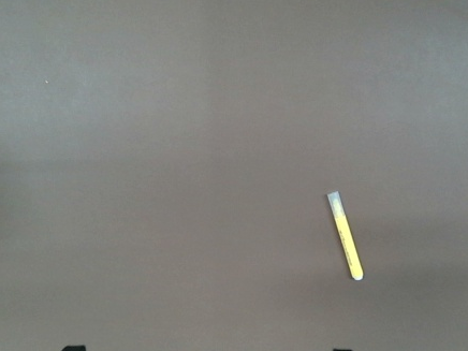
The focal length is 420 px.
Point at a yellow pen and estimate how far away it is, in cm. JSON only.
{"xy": [335, 199], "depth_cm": 58.5}
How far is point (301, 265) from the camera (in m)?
0.602
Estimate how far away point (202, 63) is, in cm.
55.4
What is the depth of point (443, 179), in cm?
58.8
